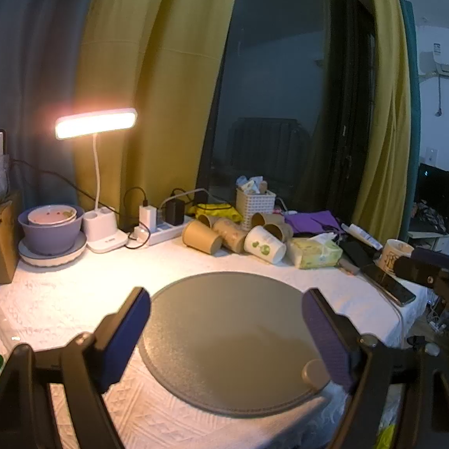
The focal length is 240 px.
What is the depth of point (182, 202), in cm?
63.9
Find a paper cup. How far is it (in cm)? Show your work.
Location: (261, 244)
Endpoints: (247, 235), (284, 254)
Apparent span = √((284 − 247)² + (254 − 235)²) = 42 px
True span ≈ 9.9 cm
Depth = focal length × true span / apparent span = 240 × 9.9 / 42 = 56.6 cm
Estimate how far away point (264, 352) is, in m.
0.301
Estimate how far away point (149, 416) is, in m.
0.192
